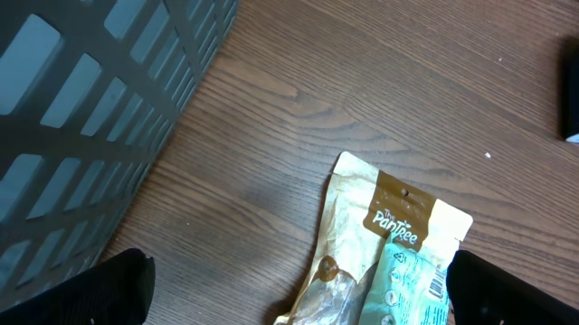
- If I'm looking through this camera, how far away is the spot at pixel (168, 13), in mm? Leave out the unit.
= 139
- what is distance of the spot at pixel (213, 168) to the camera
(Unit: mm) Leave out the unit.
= 284
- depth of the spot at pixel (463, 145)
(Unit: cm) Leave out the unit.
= 31.7
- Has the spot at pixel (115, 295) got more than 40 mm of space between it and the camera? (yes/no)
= Yes.
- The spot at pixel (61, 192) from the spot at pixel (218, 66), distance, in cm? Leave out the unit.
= 19.4
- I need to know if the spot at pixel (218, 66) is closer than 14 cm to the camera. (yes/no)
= No.
